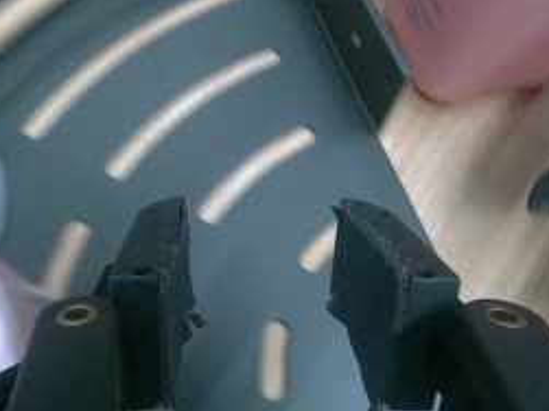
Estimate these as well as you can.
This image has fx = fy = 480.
What's the depth to point (42, 248)?
[A] 0.262 m [B] 0.102 m [C] 0.064 m [D] 0.164 m
Answer: D
Out of the slotted tray at (193, 147) and point (294, 342), which one is the farther away?
[A] point (294, 342) [B] the slotted tray at (193, 147)
Answer: B
Need to know the nearer one: point (486, 5) or point (165, 274).
[A] point (486, 5) [B] point (165, 274)
Answer: B
So how far away from us is point (228, 348) in this picture?
[A] 0.103 m [B] 0.238 m [C] 0.157 m [D] 0.068 m
Answer: C
Using depth, how far is point (228, 348) from the slotted tray at (193, 147)?
[A] 0.078 m [B] 0.349 m [C] 0.165 m [D] 0.037 m
Answer: A
